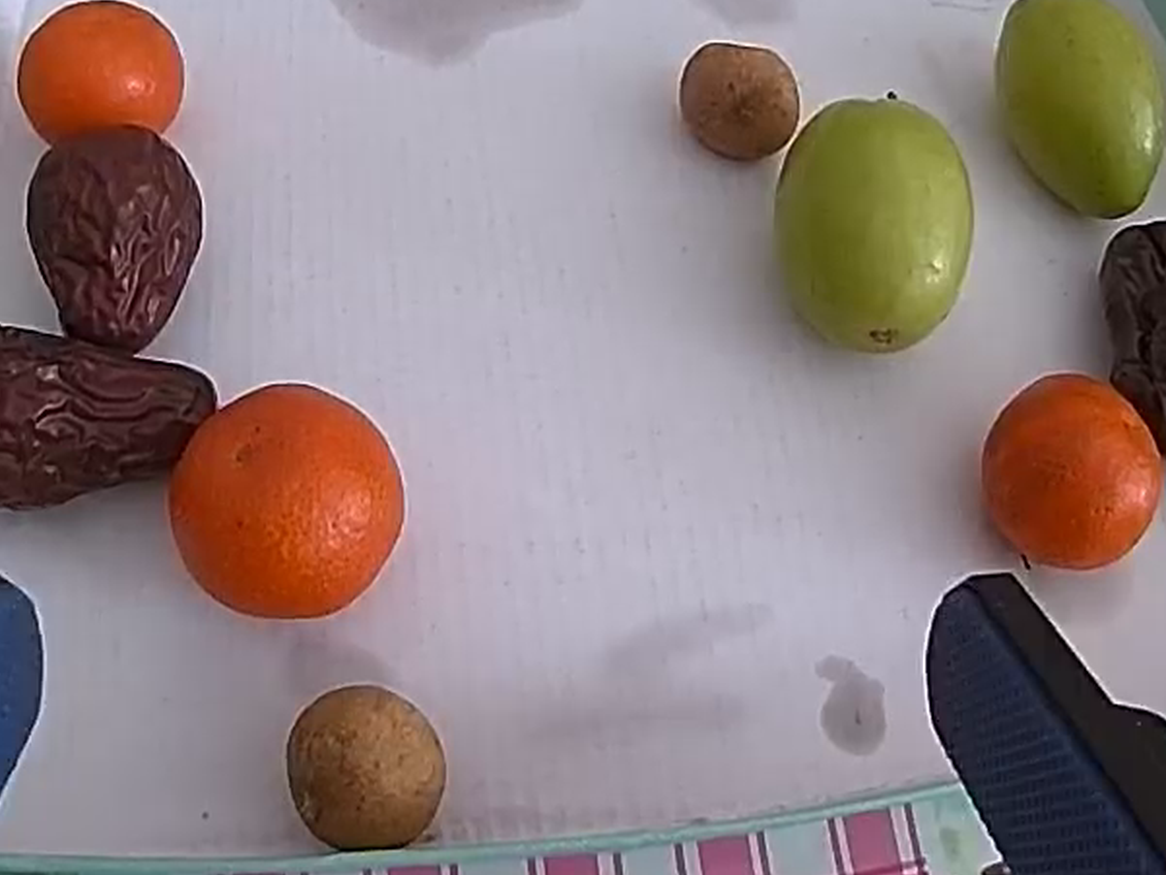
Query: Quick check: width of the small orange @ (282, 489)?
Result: 3.8 cm
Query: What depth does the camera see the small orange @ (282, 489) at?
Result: 18.2 cm
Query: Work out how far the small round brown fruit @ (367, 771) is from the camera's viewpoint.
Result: 16.7 cm
